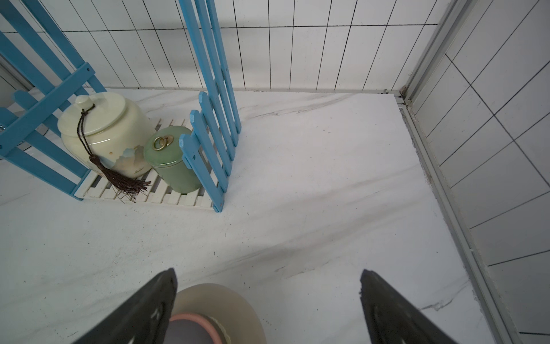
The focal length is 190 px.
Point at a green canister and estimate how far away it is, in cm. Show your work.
Pixel: (163, 153)
Edge pixels: (164, 128), (176, 191)
Apparent span = √((176 - 164)² + (191 - 128)²) = 64 px
Real span ≈ 10.5 cm
Depth = focal length · real span / apparent span = 190 · 10.5 / 64 = 31.2 cm
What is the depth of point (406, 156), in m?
0.402
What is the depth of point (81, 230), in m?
0.344
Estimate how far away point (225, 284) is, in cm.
28.7
